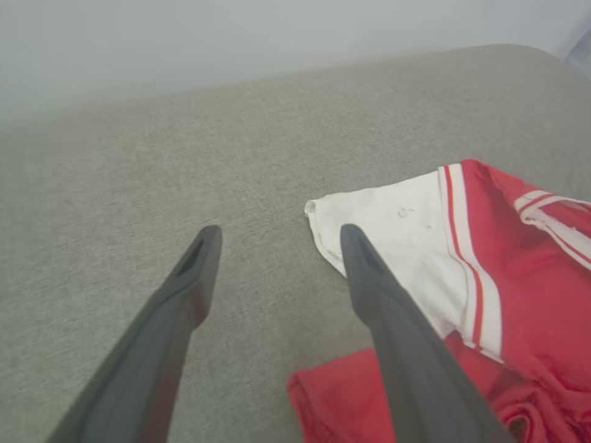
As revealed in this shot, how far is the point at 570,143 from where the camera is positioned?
1.081ft

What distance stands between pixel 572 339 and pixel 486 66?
1.317 feet

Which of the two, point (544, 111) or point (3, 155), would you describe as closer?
point (3, 155)

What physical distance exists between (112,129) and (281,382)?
25.7cm

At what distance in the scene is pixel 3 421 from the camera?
0.479 feet

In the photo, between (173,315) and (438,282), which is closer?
(173,315)

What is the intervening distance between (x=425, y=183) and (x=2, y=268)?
0.313m

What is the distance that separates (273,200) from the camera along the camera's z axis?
0.235 m

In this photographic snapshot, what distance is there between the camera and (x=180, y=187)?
0.233 metres

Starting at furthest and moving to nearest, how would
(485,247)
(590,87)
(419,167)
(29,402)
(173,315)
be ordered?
(590,87), (419,167), (485,247), (29,402), (173,315)

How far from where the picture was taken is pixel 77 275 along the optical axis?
0.189 m

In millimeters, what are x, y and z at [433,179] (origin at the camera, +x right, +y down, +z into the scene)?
(117, -35, 256)

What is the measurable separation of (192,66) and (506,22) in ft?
2.261

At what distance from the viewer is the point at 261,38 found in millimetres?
443

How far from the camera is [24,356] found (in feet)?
0.532

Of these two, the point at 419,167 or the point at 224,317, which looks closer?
the point at 224,317

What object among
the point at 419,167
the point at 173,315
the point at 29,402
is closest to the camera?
the point at 173,315

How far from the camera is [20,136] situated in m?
0.257

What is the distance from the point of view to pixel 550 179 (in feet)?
0.946

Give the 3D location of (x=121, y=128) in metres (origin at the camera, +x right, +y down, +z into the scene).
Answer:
(-0.161, -0.086, 0.271)

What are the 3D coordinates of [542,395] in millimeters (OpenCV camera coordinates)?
(119, 84, 143)

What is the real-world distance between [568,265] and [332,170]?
174 millimetres
